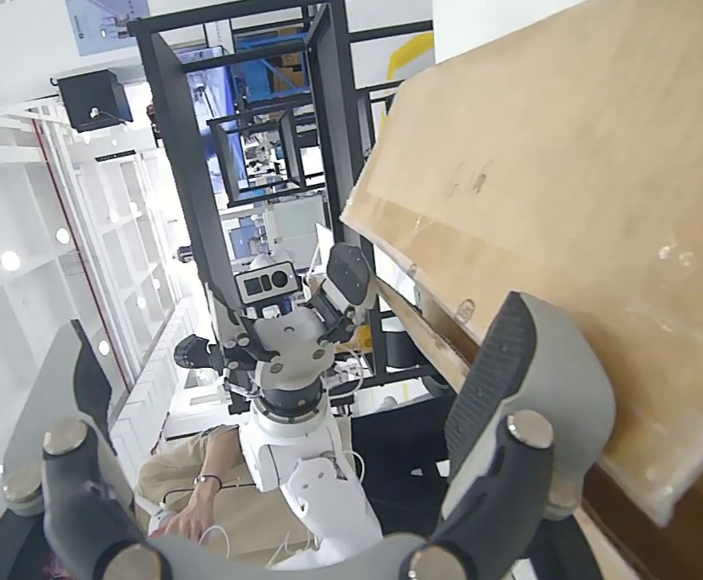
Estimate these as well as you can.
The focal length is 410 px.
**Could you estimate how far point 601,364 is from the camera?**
88 mm

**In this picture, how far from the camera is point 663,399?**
76 mm

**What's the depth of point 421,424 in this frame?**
1001 mm

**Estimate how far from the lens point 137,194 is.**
5531 mm

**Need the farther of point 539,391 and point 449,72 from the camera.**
point 449,72

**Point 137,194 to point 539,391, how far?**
6418 mm

